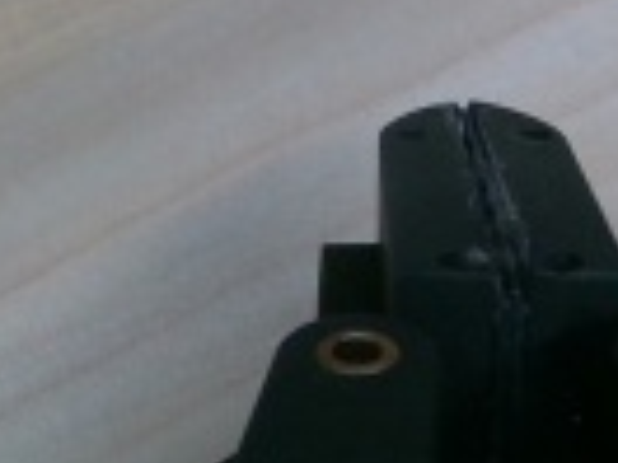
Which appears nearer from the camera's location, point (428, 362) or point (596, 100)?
point (428, 362)

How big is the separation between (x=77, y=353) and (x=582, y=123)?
0.239 ft

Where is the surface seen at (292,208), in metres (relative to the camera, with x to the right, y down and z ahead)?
(-0.002, -0.003, 0.134)

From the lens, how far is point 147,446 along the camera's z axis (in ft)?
0.407

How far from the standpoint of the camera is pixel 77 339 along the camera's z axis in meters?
0.129

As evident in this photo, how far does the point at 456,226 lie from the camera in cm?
8.2

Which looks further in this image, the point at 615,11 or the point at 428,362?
the point at 615,11

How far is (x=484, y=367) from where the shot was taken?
0.255 feet

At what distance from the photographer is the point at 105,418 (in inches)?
4.93

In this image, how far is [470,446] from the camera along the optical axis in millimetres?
79

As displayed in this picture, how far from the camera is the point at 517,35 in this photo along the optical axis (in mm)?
142

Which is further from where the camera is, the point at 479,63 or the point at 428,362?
the point at 479,63

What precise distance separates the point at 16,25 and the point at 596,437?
103mm

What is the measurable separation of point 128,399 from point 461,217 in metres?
0.058

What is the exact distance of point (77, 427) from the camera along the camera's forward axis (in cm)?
12.5

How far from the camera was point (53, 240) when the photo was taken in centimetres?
13.3

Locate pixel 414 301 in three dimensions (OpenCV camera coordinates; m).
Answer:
(0.008, 0.005, 0.077)

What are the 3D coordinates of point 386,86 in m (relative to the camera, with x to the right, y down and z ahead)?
(0.011, -0.020, 0.140)

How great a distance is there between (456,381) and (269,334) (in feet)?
0.173
